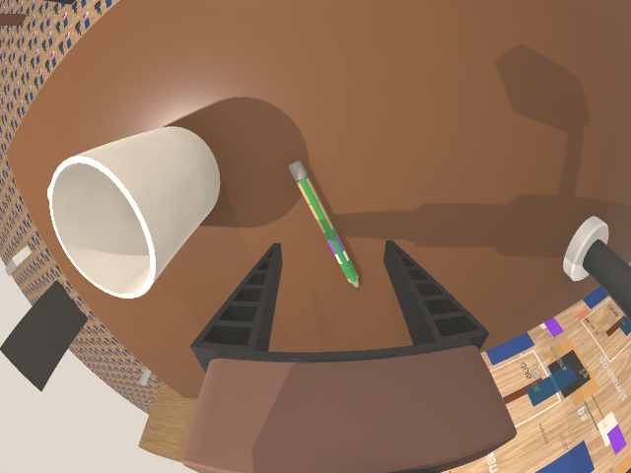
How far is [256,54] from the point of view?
0.423ft

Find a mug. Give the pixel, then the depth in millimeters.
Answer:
(158, 193), 99 millimeters

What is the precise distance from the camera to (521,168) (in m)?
0.160

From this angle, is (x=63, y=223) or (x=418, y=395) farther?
(x=63, y=223)

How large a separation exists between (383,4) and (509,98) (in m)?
0.117

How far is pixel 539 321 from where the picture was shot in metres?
0.267

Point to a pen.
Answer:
[323, 221]

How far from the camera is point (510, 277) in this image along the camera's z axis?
0.218 metres

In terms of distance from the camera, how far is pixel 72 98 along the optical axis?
0.125 meters

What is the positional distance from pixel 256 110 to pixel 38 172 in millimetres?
280

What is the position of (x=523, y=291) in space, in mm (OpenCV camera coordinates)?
(254, 67, 230)

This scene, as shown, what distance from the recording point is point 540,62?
0.365ft

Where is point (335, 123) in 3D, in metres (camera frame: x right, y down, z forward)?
(0.013, -0.074, 0.153)

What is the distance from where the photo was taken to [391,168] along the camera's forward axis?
16.7 cm

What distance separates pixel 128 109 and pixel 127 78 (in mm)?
26

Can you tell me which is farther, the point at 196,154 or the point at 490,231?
the point at 490,231

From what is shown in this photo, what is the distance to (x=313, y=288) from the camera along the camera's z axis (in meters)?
0.220

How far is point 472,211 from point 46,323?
2.946 m

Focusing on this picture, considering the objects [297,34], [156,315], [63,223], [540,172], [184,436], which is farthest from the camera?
[184,436]
